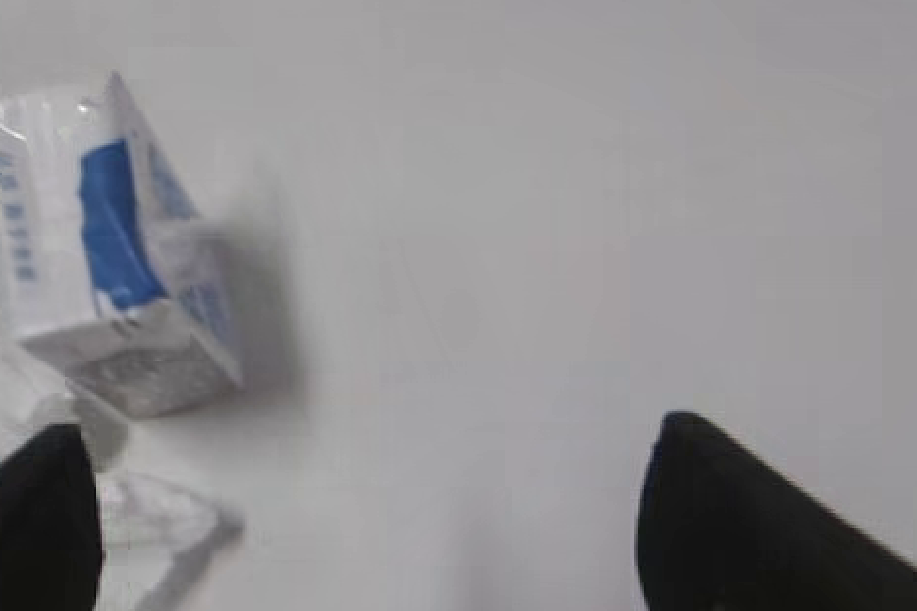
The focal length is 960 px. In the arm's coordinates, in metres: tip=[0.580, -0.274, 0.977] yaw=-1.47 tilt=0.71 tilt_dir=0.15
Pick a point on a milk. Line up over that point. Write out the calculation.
Milk: pixel (107, 244)
Going straight down, the gripper lands at: (388, 544)
Gap right in the image ≈ -0.062 m
Gap up in the image ≈ 0.064 m
Image right, in the arm's axes = (cos(yaw), sin(yaw)) = (cos(-1.47), sin(-1.47)) = (0.101, -0.995)
Image up, in the arm's axes = (-sin(yaw), cos(yaw)) = (0.995, 0.101)
Move = gap right * image right + gap up * image up = -0.062 * (0.101, -0.995) + 0.064 * (0.995, 0.101) = (0.057, 0.068) m
Goal = tip + move = (0.580, -0.274) + (0.057, 0.068) = (0.637, -0.206) m
Distance to move = sqrt(0.057^2 + 0.068^2) = 0.089 m
Lined up before moving (within 0.02 m)? 0.089 >= 0.02, so no
